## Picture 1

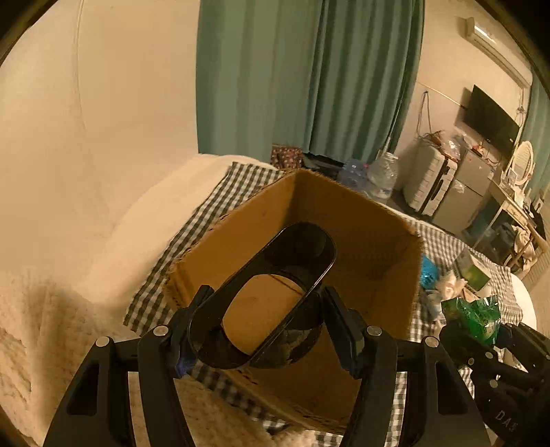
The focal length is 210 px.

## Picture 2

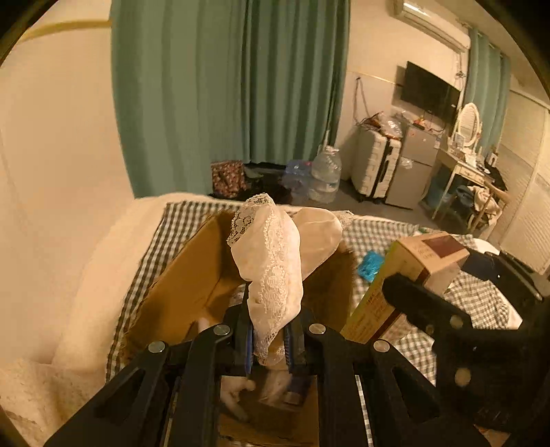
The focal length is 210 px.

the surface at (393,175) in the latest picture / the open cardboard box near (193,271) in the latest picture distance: 1826 millimeters.
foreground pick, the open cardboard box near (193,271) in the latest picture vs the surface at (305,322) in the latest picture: The surface at (305,322) in the latest picture.
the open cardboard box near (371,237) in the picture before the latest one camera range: 294 millimeters.
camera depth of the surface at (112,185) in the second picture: 429 millimeters.
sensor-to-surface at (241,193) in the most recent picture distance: 1565 millimeters.
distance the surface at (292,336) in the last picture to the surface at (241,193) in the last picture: 1543 millimeters.
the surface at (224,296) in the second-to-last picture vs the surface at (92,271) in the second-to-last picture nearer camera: The surface at (224,296) in the second-to-last picture.
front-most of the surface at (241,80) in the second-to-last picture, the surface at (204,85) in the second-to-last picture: The surface at (204,85) in the second-to-last picture.
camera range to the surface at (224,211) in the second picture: 322 millimeters.
